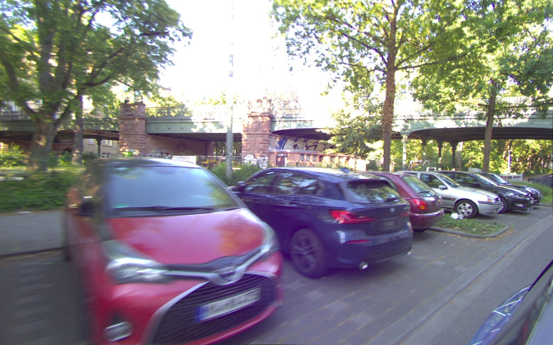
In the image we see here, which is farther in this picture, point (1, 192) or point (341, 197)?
point (1, 192)

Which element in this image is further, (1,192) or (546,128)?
(546,128)

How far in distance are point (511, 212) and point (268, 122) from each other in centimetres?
2123

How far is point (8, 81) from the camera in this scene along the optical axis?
1044cm

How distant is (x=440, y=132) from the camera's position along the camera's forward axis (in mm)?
31809

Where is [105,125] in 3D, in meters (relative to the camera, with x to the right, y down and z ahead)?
(-20.17, -5.06, 34.48)

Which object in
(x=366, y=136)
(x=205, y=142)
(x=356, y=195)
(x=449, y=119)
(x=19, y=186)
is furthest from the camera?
(x=205, y=142)

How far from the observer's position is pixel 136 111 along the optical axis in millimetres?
31891

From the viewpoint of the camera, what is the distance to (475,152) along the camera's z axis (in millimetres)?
41587

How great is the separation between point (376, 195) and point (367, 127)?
15509mm

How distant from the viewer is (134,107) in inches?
1267

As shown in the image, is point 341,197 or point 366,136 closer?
point 341,197

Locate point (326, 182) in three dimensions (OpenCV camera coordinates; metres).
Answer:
(0.73, 0.18, 3.89)

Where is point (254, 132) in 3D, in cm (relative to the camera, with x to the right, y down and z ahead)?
(-183, -351, 2868)

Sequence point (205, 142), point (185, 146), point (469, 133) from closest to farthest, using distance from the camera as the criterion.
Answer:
1. point (469, 133)
2. point (185, 146)
3. point (205, 142)

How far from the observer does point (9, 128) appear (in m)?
38.3

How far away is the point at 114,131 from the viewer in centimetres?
3660

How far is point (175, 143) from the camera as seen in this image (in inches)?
1450

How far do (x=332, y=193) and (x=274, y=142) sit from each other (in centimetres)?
2642

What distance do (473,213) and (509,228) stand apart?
1.79 m

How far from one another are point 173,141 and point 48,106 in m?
25.8

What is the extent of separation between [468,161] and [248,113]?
107 feet

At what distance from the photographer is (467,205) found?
8922mm
